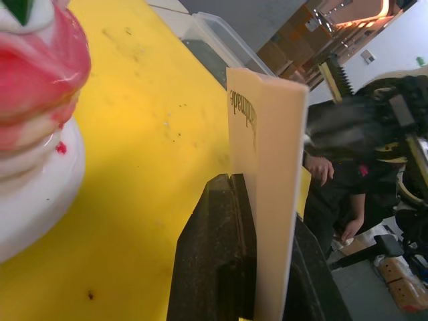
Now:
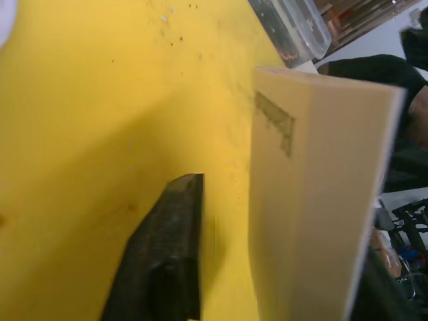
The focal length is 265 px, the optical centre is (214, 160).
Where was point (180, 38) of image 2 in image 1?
[179, 134]
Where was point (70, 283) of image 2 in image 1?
out of view
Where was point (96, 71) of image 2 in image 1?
[129, 178]
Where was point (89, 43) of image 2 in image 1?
[122, 159]
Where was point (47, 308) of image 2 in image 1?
out of view
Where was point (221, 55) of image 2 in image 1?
[210, 137]
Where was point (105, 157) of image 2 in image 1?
[146, 239]
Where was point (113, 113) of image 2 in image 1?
[145, 205]
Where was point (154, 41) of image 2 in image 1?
[162, 143]
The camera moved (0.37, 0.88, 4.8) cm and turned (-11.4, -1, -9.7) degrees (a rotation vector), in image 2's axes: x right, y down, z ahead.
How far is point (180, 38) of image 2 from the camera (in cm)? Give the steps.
Same point in image 1: (179, 134)
Lens distortion: small
Corrected for the turn = (179, 134) rotated by (11.4, 1, 9.7) degrees = (192, 74)
Disparity in y = 74 - 38 = 36 px
Pixels from centre = 74 - 160 = -86 px
Depth = (focal length · move down - pixels from centre · move ahead) / disparity = (265 · 0.88 - (-86) · 4.8) / 36 = (233.2 - (-412.8)) / 36 = 646 / 36 = 17.9 cm
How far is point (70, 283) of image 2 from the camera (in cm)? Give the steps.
Same point in image 1: out of view, so can't triangulate
Estimated depth ≈ 8.2 cm
